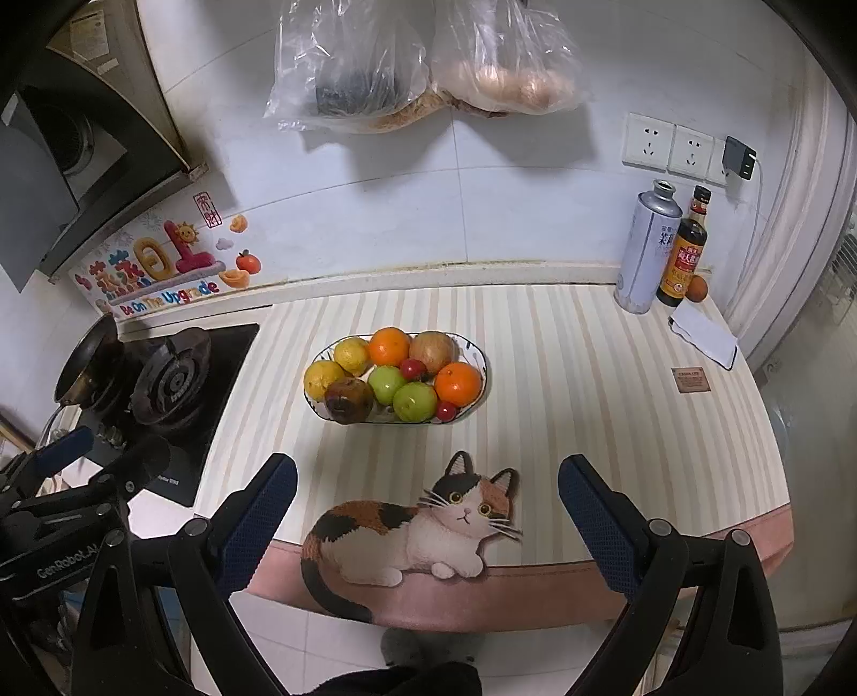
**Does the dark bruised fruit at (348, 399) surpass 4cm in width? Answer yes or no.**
yes

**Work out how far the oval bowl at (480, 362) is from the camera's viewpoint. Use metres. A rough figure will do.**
About 0.48m from the camera.

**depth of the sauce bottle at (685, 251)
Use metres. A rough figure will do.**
Roughly 0.42m.

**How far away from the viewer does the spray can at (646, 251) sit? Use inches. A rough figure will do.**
Depth: 17in.

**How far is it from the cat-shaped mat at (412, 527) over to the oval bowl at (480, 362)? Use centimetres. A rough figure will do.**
Straight line: 25cm.

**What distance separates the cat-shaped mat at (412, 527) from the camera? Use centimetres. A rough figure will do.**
37cm from the camera.

